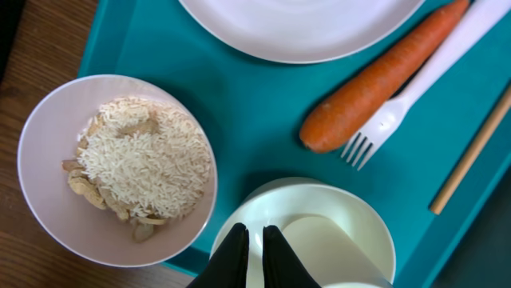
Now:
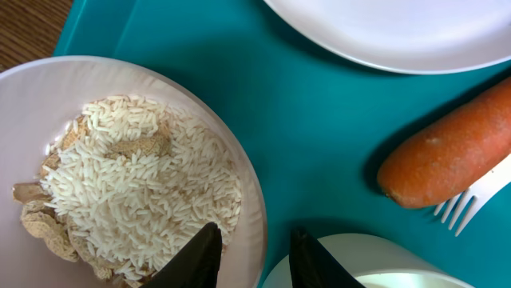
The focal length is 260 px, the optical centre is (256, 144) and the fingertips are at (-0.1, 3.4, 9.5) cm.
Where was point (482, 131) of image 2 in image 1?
[353, 96]
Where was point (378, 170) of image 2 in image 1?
[300, 130]
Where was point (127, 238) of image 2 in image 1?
[136, 187]
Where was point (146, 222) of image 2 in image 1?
[147, 176]
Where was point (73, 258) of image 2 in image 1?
[103, 206]
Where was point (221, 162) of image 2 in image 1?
[193, 135]
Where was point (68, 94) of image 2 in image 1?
[88, 100]
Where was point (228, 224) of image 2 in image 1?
[203, 176]
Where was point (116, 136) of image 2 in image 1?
[123, 124]
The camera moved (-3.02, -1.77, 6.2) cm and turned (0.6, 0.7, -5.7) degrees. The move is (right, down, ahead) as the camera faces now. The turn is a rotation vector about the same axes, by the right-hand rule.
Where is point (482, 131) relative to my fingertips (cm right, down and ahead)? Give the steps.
Same point in image 1: (353, 96)
Lens distortion: small
With the camera's turn undone = (353, 96) rotated by (-0.6, -0.7, 5.7) degrees = (353, 109)
Shift in x = 353 - 482 = -129 px
Pixels from centre = 353 - 256 = 97 px
Depth = (focal length * move right - pixels from centre * move ahead) / shift = (260 * (-3.02) - 97 * 6.2) / (-129) = (-785.2 - 601.4) / (-129) = -1386.6 / (-129) = 10.7 cm
Right of the camera = (x - centre x) * depth / focal length = (482 - 256) * 10.7 / 260 = 9.3 cm
Down from the camera = (y - centre y) * depth / focal length = (131 - 144) * 10.7 / 260 = -0.5 cm
From the fingertips = (right, down, depth) - fingertips = (9.3, -0.5, 10.7) - (-0.1, 3.4, 9.5) = (9.4, -3.9, 1.2) cm
Would the fingertips close on that exact spot? no
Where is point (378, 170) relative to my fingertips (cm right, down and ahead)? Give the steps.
Same point in image 1: (300, 130)
Lens distortion: small
With the camera's turn undone = (300, 130) rotated by (-0.6, -0.7, 5.7) degrees = (298, 137)
Shift in x = 298 - 378 = -80 px
Pixels from centre = 298 - 256 = 42 px
Depth = (focal length * move right - pixels from centre * move ahead) / shift = (260 * (-3.02) - 42 * 6.2) / (-80) = (-785.2 - 260.4) / (-80) = -1045.6 / (-80) = 13.1 cm
Right of the camera = (x - centre x) * depth / focal length = (378 - 256) * 13.1 / 260 = 6.1 cm
Down from the camera = (y - centre y) * depth / focal length = (170 - 144) * 13.1 / 260 = 1.3 cm
From the fingertips = (right, down, depth) - fingertips = (6.1, 1.3, 13.1) - (-0.1, 3.4, 9.5) = (6.2, -2.1, 3.6) cm
Would the fingertips close on that exact spot? no
